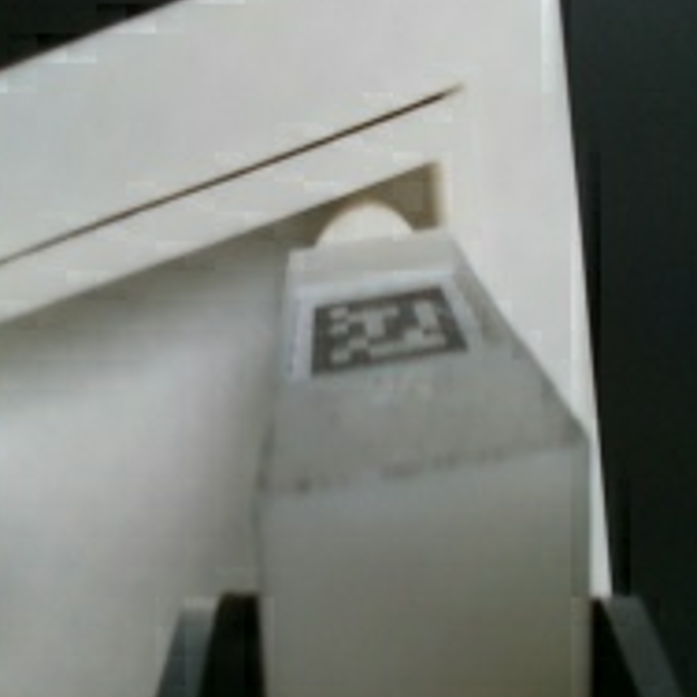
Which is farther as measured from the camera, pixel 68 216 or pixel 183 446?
pixel 183 446

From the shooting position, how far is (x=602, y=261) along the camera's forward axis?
147mm

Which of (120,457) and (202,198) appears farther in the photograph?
(120,457)

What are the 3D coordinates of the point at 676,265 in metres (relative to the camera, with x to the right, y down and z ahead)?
(0.084, -0.012, 0.147)

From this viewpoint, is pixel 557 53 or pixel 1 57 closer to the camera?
pixel 557 53

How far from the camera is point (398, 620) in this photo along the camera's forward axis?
2.79 inches

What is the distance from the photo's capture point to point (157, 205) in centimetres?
11.7

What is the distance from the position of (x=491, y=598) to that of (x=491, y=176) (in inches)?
2.31

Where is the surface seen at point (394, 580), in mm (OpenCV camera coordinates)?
(6, 15, 70)

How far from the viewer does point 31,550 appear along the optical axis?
15.2 centimetres

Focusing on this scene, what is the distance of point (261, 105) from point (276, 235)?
1.18 inches

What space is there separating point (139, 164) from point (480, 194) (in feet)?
0.221

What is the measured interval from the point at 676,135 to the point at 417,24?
75mm

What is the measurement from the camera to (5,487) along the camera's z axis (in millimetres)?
150

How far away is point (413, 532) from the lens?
6.8cm

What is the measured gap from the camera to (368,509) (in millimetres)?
67

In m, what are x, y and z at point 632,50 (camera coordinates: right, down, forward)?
(0.070, -0.041, 0.141)

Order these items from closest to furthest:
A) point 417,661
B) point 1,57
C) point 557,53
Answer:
point 417,661
point 557,53
point 1,57

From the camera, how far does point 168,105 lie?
114 mm

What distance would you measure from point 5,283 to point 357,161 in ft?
0.233

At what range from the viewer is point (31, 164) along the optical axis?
0.116 metres

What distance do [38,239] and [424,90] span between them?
7.7 centimetres

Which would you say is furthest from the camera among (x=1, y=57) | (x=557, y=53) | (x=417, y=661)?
(x=1, y=57)
